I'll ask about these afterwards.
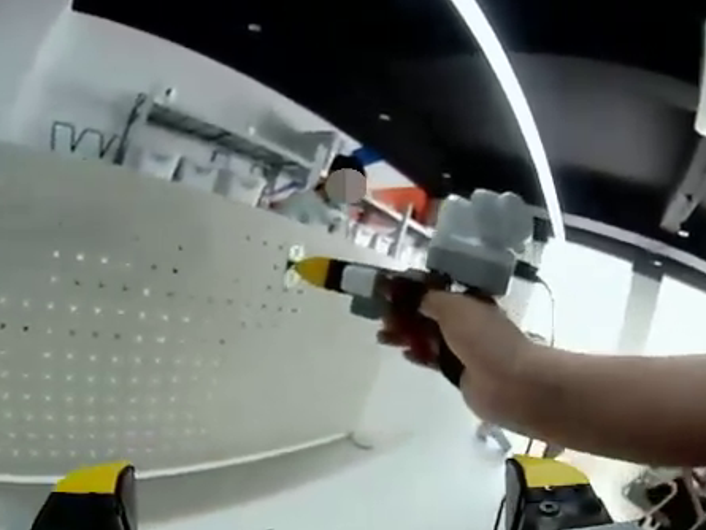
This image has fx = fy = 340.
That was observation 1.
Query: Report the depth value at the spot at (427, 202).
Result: 5.11 m
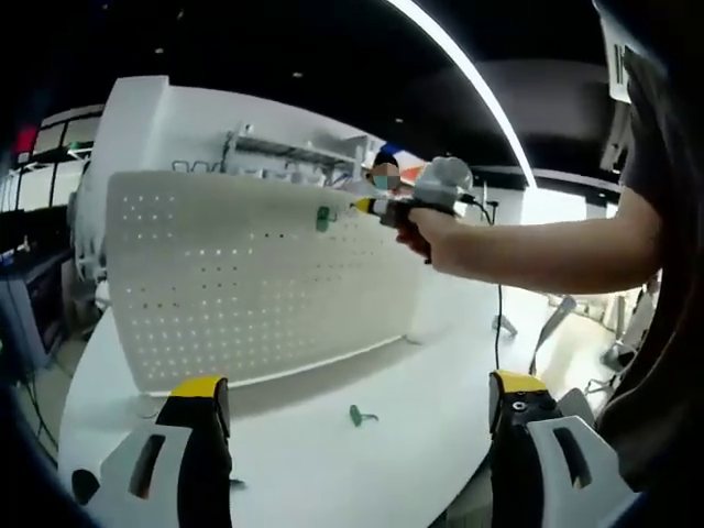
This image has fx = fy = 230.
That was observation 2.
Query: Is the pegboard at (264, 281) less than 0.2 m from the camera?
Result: no
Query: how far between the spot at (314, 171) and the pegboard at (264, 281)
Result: 2.94 m
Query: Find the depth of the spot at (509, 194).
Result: 4.52 m
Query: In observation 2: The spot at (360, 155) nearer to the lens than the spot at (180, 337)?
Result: no
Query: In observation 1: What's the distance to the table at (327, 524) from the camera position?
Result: 0.36 m
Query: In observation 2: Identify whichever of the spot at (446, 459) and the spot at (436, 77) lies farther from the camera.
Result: the spot at (436, 77)
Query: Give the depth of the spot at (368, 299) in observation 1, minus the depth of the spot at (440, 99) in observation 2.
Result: -1.94 m
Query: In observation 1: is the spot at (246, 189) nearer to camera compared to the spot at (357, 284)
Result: no
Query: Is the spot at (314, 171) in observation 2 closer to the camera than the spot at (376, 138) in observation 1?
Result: yes
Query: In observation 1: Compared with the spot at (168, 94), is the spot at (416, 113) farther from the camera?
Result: yes
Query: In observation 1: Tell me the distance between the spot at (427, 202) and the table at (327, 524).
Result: 5.08 m
